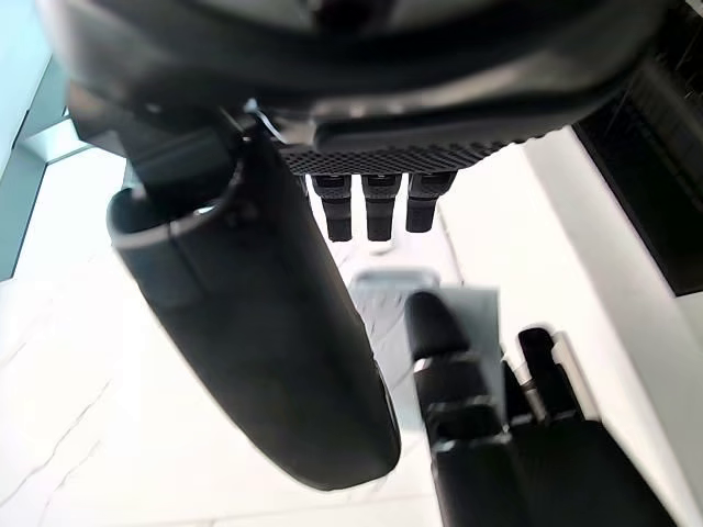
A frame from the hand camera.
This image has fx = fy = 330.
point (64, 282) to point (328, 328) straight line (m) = 1.173
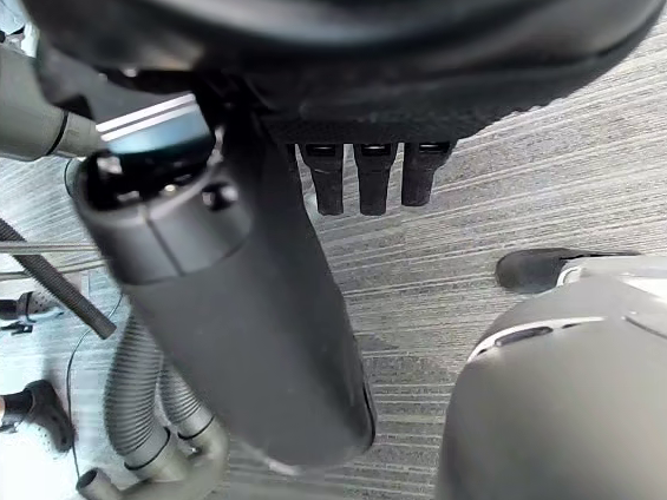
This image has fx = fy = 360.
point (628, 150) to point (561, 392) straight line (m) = 0.572
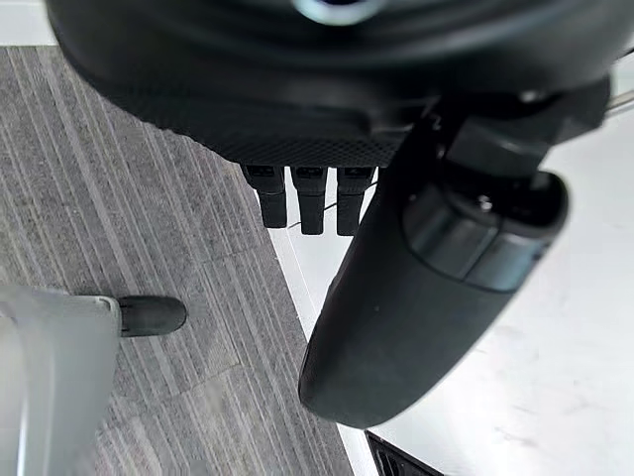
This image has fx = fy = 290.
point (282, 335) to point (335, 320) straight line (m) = 0.626
